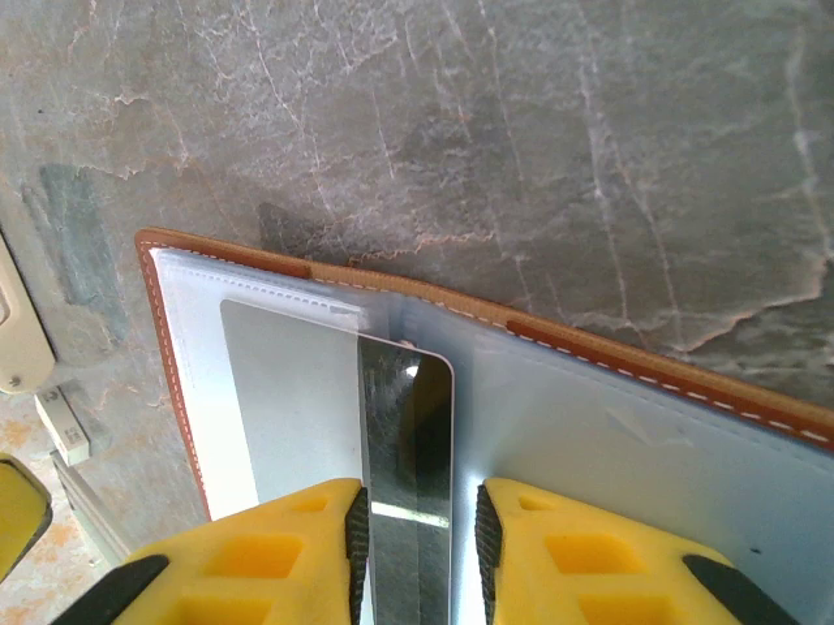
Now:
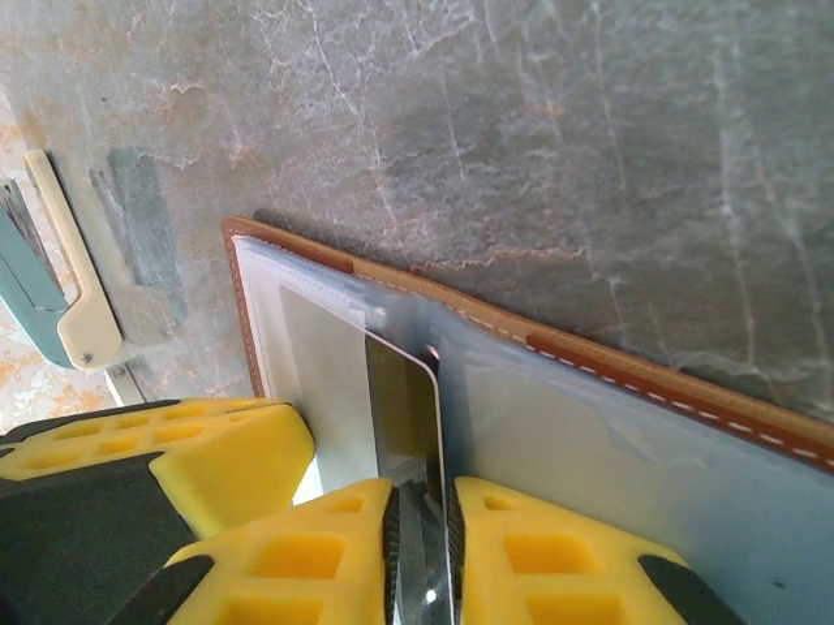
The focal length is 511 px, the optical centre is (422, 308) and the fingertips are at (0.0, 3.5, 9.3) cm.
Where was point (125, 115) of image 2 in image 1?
[64, 127]
